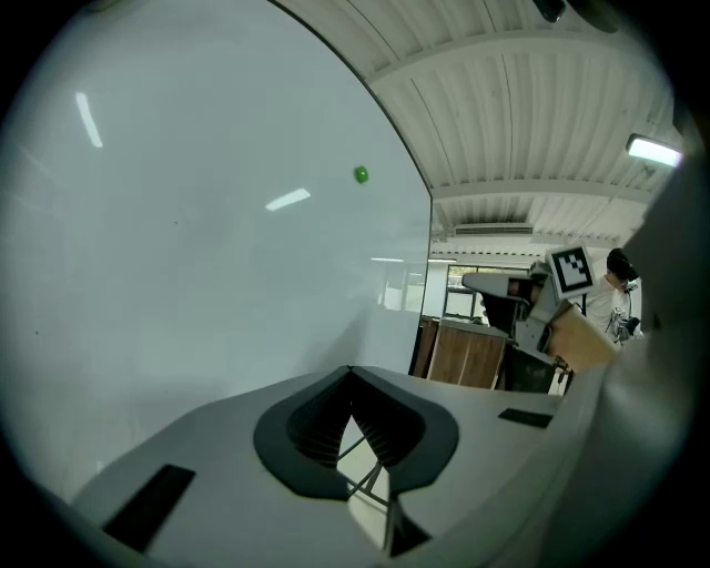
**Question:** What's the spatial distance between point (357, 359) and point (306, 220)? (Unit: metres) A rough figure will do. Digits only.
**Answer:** 0.27

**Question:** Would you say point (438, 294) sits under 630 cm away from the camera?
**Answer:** Yep

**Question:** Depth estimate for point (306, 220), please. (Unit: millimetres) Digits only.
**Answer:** 200

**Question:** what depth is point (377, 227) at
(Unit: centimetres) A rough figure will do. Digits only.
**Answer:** 34

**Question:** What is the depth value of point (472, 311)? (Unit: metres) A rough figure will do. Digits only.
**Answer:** 4.33

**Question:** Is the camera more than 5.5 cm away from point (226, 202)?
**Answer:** Yep

